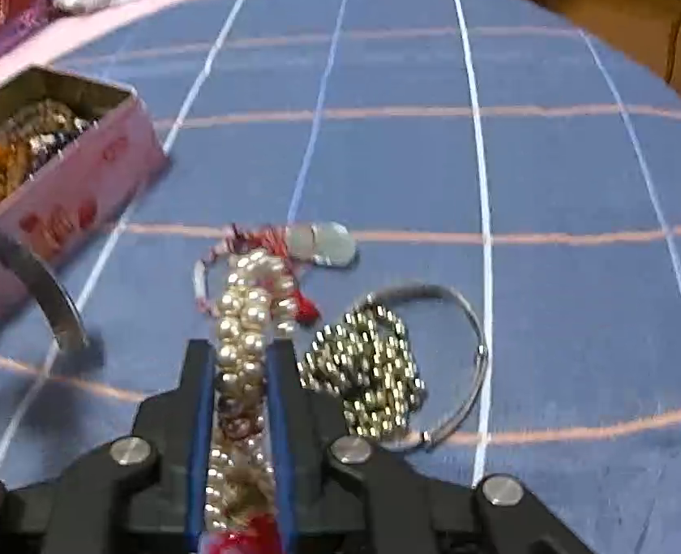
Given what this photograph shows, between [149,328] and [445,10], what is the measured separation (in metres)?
0.302

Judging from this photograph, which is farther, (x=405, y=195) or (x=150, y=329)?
(x=405, y=195)

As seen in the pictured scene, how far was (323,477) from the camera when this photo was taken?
7.8 centimetres

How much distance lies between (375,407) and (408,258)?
0.071 metres

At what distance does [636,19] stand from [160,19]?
71.47 inches

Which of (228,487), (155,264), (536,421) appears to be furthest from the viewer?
(155,264)

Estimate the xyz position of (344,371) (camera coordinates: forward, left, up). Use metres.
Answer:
(0.170, -0.002, -0.032)

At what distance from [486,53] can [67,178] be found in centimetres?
26.3

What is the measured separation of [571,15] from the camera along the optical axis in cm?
145.6

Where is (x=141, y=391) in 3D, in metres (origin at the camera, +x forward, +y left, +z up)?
(0.185, 0.078, -0.047)

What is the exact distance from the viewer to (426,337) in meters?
0.190

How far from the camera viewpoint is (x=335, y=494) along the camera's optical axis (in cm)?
7.6

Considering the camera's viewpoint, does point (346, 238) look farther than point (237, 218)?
No

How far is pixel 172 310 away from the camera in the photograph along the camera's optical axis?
0.682 feet

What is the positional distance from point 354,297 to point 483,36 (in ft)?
0.720

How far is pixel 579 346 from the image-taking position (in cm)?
17.5

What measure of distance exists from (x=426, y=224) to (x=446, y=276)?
0.096 feet

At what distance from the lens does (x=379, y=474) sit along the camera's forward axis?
0.249 feet

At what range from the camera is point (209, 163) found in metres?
0.264

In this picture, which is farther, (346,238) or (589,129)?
(589,129)

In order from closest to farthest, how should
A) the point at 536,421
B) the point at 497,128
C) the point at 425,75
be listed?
the point at 536,421, the point at 497,128, the point at 425,75

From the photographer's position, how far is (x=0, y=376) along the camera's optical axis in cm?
18.9

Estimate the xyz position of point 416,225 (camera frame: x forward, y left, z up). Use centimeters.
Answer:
(22.2, -3.4, 2.2)
